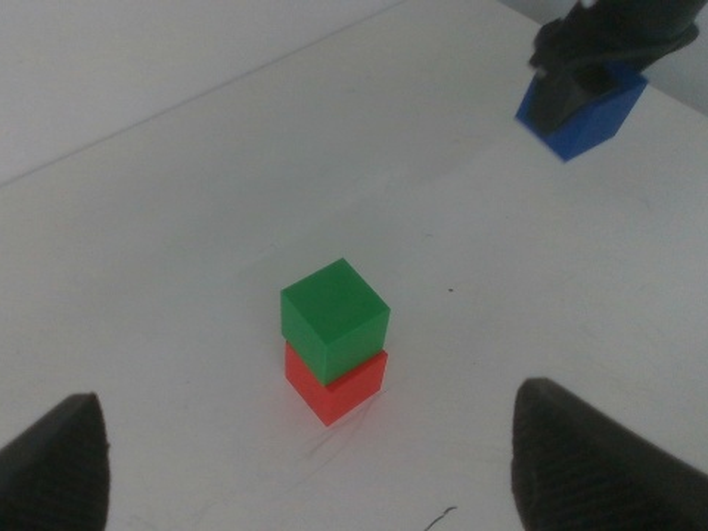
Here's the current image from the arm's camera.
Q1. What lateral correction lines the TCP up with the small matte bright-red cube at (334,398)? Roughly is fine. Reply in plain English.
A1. 2 cm to the right or so.

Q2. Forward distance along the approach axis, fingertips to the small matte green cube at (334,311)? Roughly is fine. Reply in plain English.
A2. It's 27 cm.

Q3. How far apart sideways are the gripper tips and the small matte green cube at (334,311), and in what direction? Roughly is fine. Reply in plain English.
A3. For the small matte green cube at (334,311): 2 cm to the right.

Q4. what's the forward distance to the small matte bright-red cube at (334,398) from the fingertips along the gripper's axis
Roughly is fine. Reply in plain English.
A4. Estimated 28 cm.

